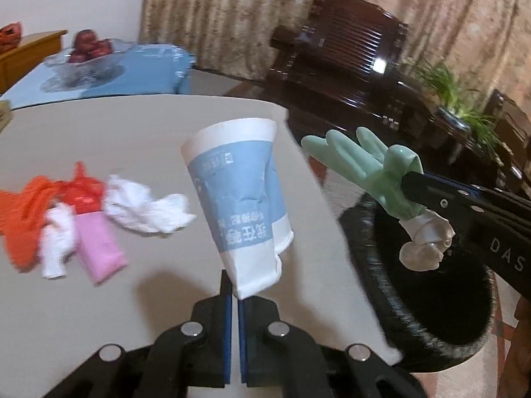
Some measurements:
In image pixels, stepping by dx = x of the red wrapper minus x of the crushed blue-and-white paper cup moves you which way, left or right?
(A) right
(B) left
(B) left
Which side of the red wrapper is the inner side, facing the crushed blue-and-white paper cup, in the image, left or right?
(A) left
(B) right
(B) right
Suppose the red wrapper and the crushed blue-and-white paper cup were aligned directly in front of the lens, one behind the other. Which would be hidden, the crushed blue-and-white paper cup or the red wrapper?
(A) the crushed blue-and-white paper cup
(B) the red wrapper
(B) the red wrapper
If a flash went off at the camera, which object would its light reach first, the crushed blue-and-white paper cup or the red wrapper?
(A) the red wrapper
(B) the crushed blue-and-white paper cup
(B) the crushed blue-and-white paper cup
